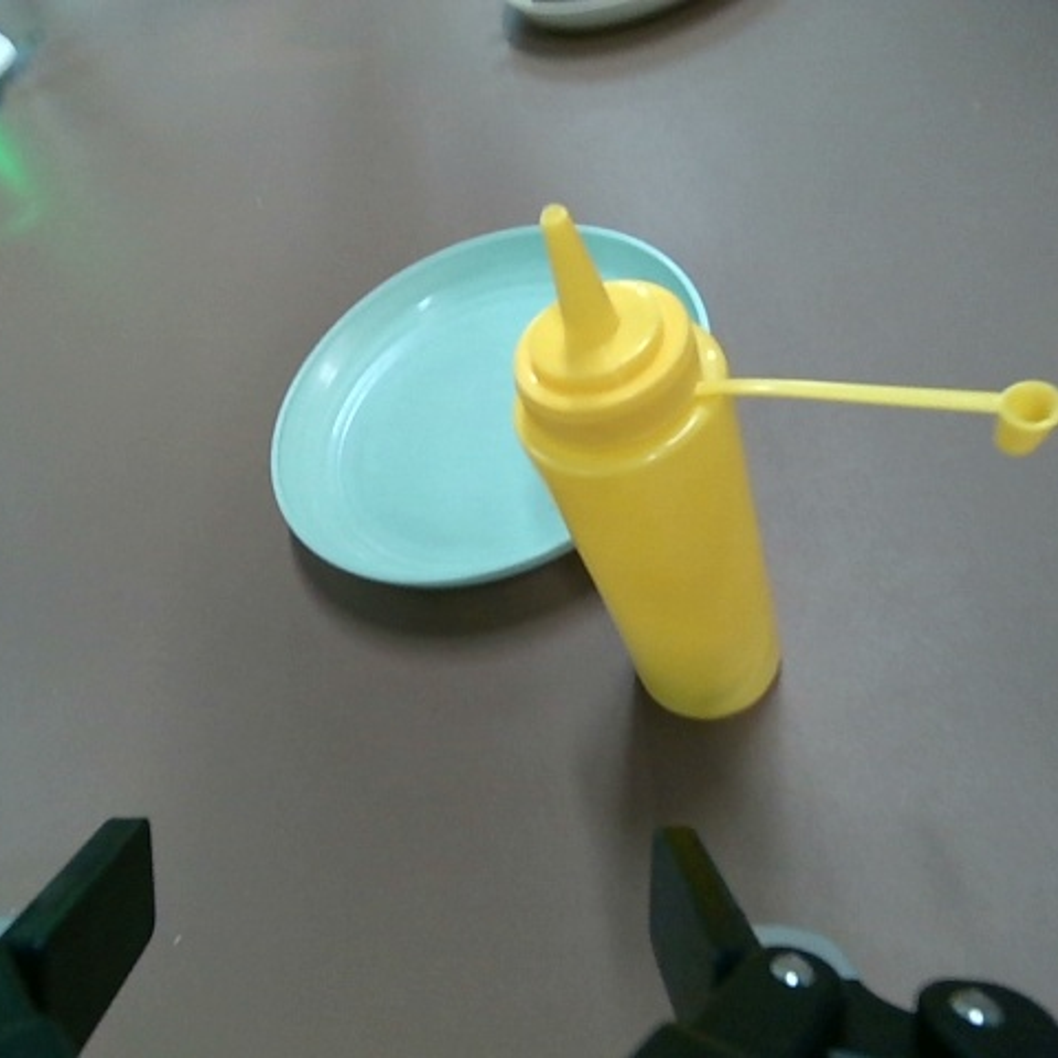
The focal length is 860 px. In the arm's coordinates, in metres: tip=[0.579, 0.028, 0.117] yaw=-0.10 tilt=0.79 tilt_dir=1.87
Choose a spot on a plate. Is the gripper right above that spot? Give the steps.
Plate: pixel (404, 474)
Where the gripper would land: (572, 933)
Offset right in the picture ~ -0.059 m
Offset up in the picture ~ 0.190 m
Picture right, in the arm's axes = (cos(yaw), sin(yaw)) = (cos(-0.10), sin(-0.10)) = (0.995, -0.100)
Picture up, in the arm's axes = (-sin(yaw), cos(yaw)) = (0.100, 0.995)
Move = offset right * picture right + offset up * picture up = -0.059 * (0.995, -0.100) + 0.190 * (0.100, 0.995) = (-0.040, 0.195) m
Goal = tip + move = (0.579, 0.028) + (-0.040, 0.195) = (0.539, 0.223) m
Length of the move = sqrt((-0.040)**2 + 0.195**2) = 0.199 m
Lined up (within 0.02 m)? 0.199 >= 0.02, so no
